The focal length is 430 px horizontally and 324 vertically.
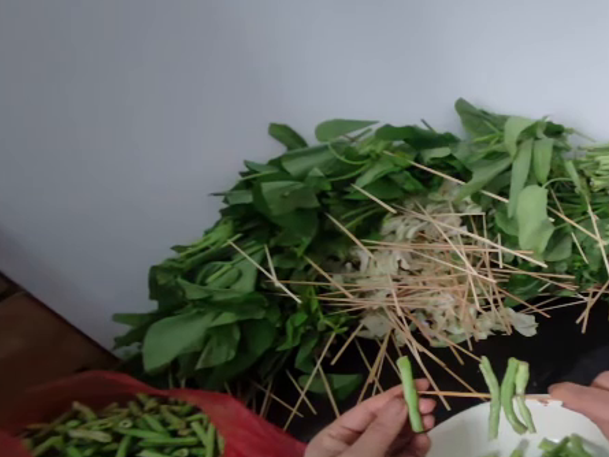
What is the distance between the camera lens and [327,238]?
576 mm

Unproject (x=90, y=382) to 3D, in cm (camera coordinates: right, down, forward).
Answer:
(-19.1, 19.6, 48.0)

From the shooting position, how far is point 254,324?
0.530 meters

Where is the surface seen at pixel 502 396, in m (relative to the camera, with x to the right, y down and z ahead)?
(0.117, 0.140, 0.234)

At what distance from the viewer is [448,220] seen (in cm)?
53.4

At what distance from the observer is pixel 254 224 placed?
60.5 cm

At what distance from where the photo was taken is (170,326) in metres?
0.517

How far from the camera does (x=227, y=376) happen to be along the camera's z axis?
51.1 centimetres

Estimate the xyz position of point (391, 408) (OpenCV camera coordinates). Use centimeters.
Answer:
(4.9, 15.3, 26.0)

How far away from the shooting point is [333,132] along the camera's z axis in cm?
52.0

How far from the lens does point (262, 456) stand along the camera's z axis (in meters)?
0.311

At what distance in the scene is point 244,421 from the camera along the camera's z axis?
1.160ft
